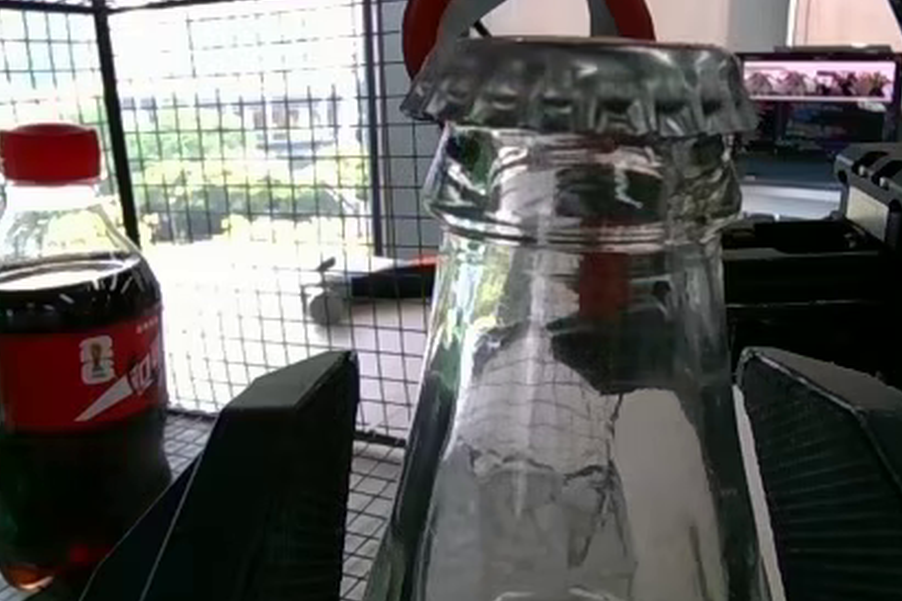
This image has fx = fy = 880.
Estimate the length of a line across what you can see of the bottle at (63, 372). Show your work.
Real size ~ 15.5 cm
Edge pixels: (50, 127), (75, 586)
Size in pixels = sqrt((75 - 50)**2 + (586 - 127)**2) = 460 px
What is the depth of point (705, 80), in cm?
8.3
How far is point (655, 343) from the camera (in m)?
0.081
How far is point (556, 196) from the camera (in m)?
0.081
